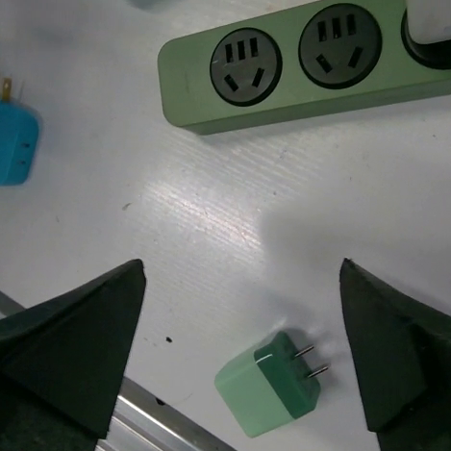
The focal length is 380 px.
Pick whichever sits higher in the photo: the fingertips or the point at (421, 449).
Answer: The fingertips
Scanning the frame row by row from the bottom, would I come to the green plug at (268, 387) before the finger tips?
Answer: Yes
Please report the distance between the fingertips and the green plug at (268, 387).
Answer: Around 8.3cm
